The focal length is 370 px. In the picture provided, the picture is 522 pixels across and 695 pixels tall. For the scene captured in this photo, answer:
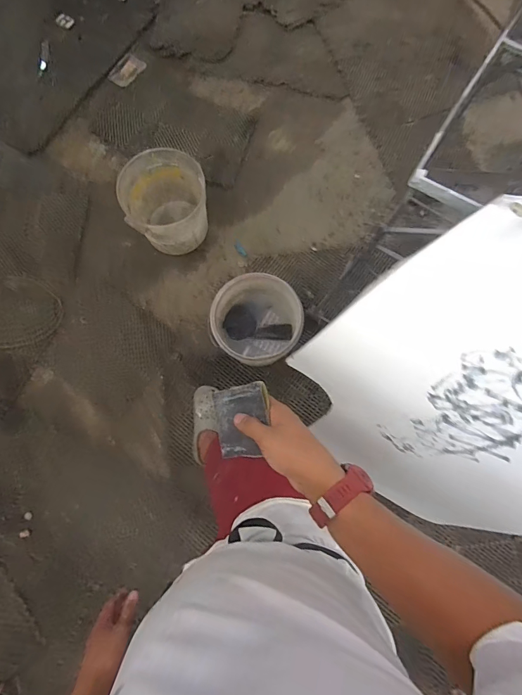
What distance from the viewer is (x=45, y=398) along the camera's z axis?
1.44 metres

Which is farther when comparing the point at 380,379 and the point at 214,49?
the point at 214,49

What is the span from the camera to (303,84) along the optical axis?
169.0cm

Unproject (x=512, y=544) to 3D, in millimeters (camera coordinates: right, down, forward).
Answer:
(894, 697, 1369)

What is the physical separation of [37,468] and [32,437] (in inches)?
4.61

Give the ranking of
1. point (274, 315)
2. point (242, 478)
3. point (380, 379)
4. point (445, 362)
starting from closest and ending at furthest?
point (445, 362) < point (380, 379) < point (242, 478) < point (274, 315)

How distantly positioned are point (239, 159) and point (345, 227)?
0.57 meters

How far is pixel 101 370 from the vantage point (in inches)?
57.71

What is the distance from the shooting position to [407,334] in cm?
55.4

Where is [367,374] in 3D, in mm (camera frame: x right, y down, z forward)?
(178, 44, 625)

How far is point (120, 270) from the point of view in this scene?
1503 millimetres

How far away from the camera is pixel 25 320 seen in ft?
4.91

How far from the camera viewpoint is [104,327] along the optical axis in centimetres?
148.5

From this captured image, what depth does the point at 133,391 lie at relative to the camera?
57.88 inches

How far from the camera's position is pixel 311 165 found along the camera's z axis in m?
1.64

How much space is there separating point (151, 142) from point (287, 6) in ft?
3.24

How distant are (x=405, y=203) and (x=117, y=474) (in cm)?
164.7

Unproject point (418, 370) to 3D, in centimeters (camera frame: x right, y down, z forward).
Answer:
(23.2, 3.4, 55.5)

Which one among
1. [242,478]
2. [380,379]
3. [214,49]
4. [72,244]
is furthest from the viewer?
[214,49]

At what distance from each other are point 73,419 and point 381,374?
126.0cm

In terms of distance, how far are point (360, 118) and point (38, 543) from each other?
2.18m

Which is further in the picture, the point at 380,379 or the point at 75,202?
the point at 75,202
